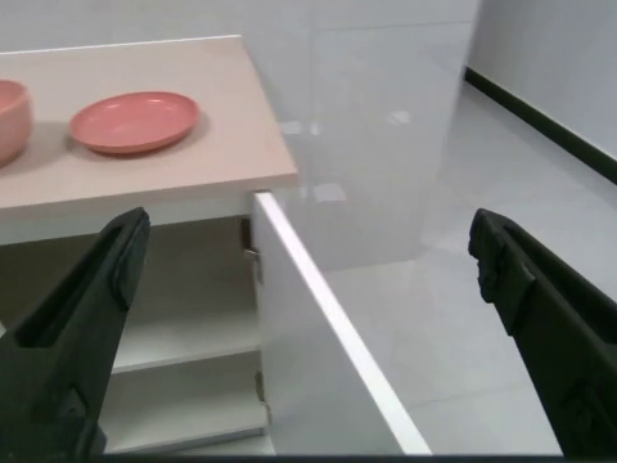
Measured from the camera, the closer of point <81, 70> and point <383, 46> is point <81, 70>.
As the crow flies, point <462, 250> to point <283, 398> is 101 cm.
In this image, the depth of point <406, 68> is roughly 108 cm.
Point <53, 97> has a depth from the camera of 65 cm.
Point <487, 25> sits 222 cm from the camera.
